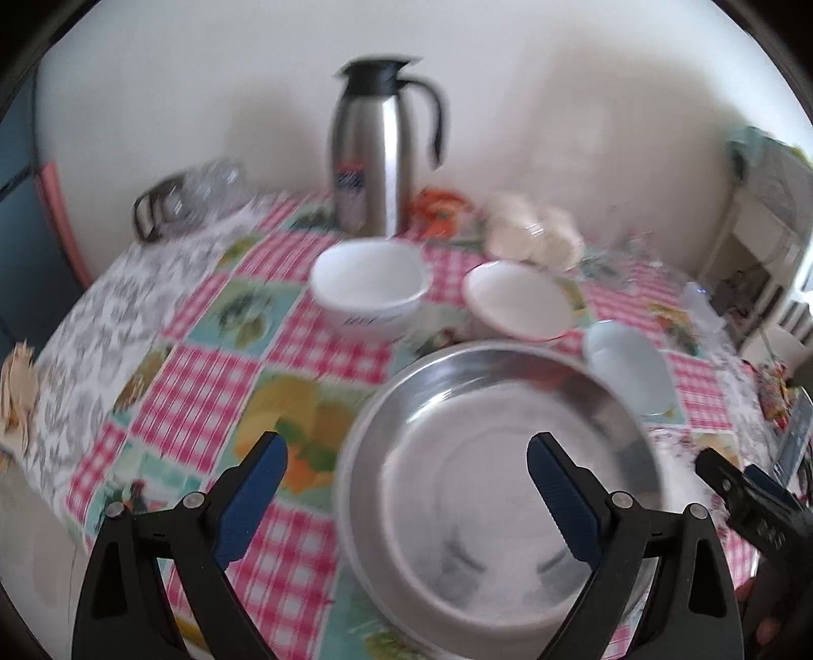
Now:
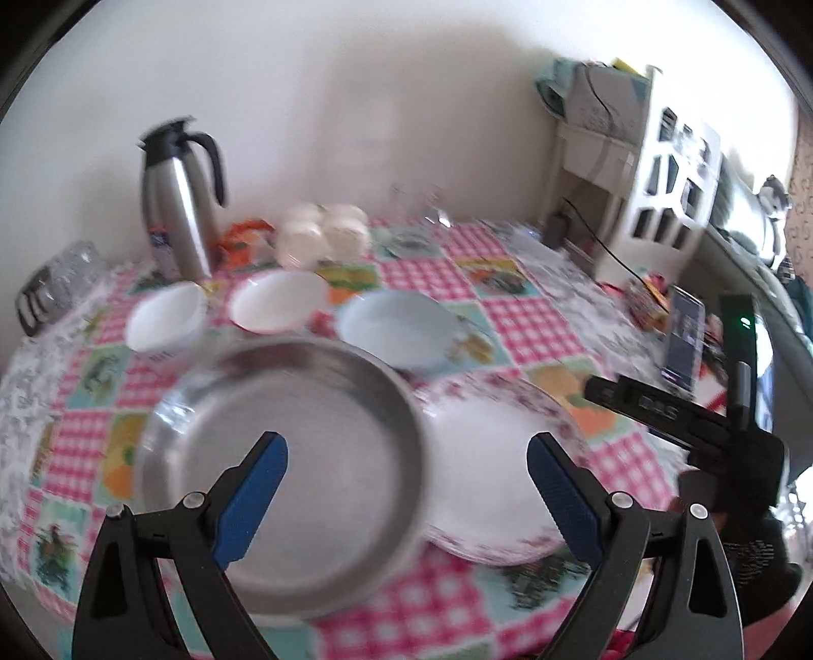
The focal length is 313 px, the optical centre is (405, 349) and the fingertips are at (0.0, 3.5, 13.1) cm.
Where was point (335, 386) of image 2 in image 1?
[585, 419]
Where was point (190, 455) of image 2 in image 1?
[406, 454]
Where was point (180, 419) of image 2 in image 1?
[411, 407]
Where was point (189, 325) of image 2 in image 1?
[411, 294]
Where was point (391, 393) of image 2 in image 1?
[641, 446]
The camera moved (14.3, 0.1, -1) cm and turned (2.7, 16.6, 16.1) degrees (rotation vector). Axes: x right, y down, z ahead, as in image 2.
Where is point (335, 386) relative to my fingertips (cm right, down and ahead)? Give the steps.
Same point in image 1: (585, 419)
Lens distortion: too large to triangulate
Estimated depth: about 25.2 cm
Right of the camera = (x - centre x) * depth / focal length = (335 - 405) * 25.2 / 313 = -5.6 cm
Down from the camera = (y - centre y) * depth / focal length = (386 - 349) * 25.2 / 313 = 3.0 cm
Offset = (right, down, depth) - fingertips = (-5.6, 3.0, 25.2) - (0.0, 3.5, 13.1) = (-5.6, -0.5, 12.1) cm
Between the fingers? no
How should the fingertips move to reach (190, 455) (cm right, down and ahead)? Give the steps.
Same point in image 1: (406, 454)
Lens distortion: too large to triangulate
Estimated depth: about 19.8 cm
Right of the camera: about -17.4 cm
Down from the camera: about 8.6 cm
Offset = (right, down, depth) - fingertips = (-17.4, 8.6, 19.8) - (0.0, 3.5, 13.1) = (-17.4, 5.1, 6.7) cm
Between the fingers? no
